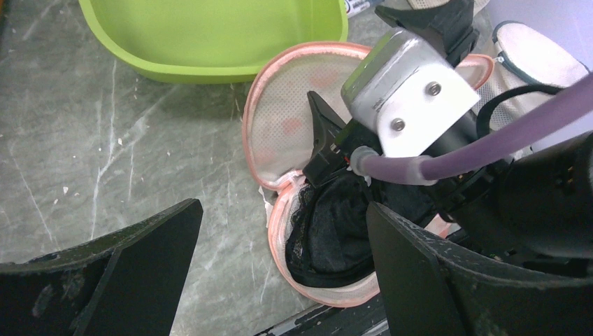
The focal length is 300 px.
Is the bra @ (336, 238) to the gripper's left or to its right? right
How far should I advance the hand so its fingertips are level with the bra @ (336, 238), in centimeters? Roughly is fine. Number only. 9
